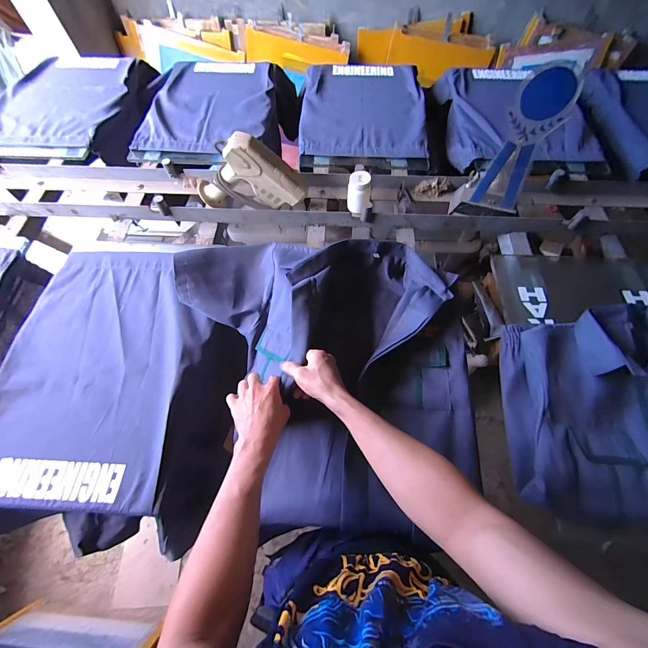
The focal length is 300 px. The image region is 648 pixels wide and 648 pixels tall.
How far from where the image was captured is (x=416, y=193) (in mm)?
885

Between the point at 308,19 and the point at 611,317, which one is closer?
the point at 611,317

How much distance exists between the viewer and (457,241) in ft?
4.77

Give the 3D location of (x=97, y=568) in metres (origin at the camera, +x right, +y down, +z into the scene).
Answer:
(-0.900, 0.969, 1.200)

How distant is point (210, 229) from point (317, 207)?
30.9 cm

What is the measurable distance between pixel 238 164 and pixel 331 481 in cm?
73.7

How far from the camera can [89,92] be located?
1.15m

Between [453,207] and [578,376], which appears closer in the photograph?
[578,376]

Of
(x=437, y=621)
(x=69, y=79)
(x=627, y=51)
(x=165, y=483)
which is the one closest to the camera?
(x=437, y=621)

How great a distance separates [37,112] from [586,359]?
1843 mm

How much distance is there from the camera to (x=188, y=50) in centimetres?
177.3

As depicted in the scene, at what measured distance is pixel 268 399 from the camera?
477mm

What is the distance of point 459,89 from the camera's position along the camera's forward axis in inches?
44.70

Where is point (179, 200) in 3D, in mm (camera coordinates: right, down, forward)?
(-656, -558, 1370)

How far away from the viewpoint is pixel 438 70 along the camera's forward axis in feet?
4.99

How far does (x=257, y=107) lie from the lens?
107.8 centimetres

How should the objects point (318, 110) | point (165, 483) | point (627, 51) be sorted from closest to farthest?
point (165, 483)
point (318, 110)
point (627, 51)

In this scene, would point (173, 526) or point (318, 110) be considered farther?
point (318, 110)

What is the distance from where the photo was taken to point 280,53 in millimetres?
1595

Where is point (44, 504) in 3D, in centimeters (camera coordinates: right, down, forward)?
(-49.9, 32.3, 54.0)

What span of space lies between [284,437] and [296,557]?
20.0 cm

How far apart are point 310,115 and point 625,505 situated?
50.91 inches

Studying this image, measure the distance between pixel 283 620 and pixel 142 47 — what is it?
2661mm
